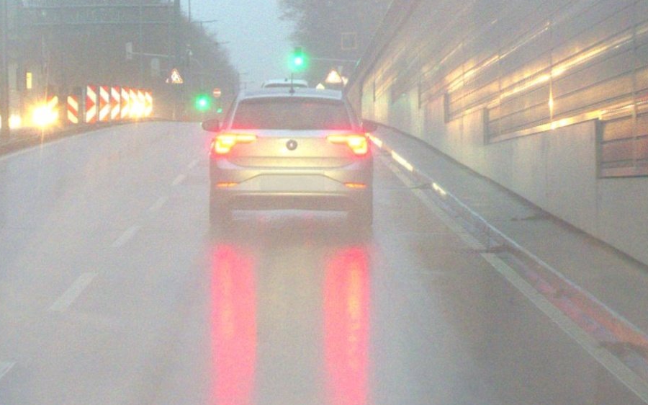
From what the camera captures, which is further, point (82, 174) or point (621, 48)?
point (82, 174)

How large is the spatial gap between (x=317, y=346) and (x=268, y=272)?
2.89ft

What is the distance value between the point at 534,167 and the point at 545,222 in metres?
3.94

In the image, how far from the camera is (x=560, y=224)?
24575 millimetres

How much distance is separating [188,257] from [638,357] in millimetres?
10749

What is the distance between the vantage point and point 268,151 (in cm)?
2440

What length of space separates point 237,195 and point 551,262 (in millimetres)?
5148

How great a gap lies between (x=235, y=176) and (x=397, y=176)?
1603 mm

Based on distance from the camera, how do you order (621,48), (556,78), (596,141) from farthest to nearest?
(556,78) > (596,141) > (621,48)

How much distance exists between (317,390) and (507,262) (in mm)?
3499

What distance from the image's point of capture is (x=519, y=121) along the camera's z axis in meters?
31.0

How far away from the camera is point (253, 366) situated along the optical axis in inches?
965

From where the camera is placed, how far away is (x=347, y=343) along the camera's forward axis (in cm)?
2443

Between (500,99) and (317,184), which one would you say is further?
(500,99)

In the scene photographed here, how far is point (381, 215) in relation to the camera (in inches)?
965

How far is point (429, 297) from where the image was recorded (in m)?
24.3

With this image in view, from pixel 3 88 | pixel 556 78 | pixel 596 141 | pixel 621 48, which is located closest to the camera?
pixel 621 48

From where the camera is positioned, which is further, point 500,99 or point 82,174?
point 82,174

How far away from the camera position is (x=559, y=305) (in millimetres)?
17598

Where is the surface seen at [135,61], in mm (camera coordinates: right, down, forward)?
(-5854, -4330, 76185)

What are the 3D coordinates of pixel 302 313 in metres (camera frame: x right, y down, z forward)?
(-0.22, 1.08, 24.40)

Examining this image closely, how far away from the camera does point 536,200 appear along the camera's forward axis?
94.9ft

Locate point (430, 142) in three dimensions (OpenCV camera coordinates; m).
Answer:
(1.04, -0.58, 24.30)
